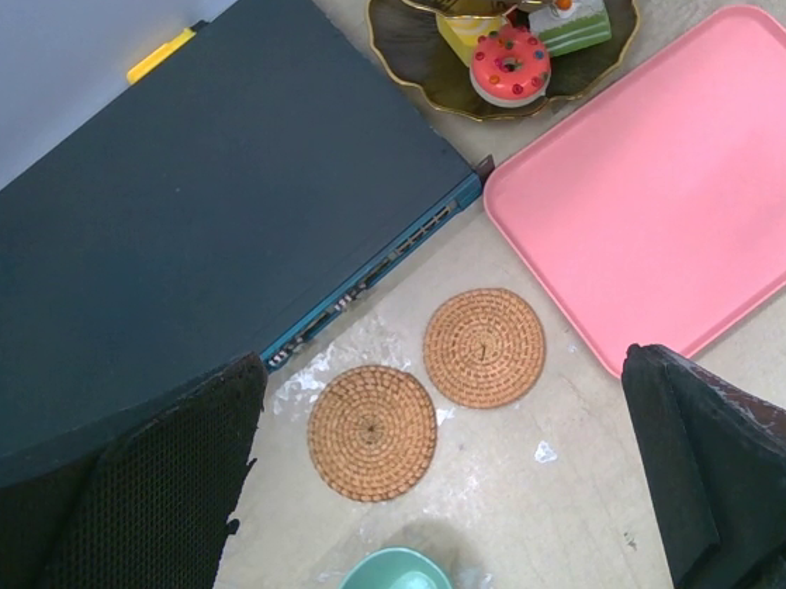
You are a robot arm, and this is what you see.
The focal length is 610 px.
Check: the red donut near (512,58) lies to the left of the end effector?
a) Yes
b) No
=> b) No
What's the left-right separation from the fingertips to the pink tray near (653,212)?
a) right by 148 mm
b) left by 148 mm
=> a) right by 148 mm
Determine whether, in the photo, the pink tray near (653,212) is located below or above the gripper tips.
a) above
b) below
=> a) above
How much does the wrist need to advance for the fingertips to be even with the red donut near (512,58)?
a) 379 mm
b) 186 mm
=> a) 379 mm
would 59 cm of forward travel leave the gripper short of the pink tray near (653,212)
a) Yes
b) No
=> b) No
